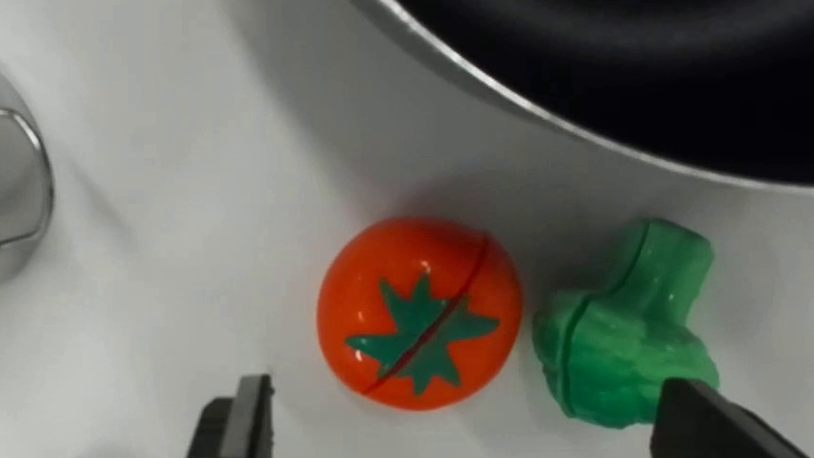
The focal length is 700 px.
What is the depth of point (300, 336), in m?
0.243
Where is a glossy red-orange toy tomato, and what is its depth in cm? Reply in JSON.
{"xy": [419, 315], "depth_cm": 18.9}
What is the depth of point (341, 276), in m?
0.198
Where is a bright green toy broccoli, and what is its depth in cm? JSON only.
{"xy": [624, 342], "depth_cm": 18.9}
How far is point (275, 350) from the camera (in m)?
0.245
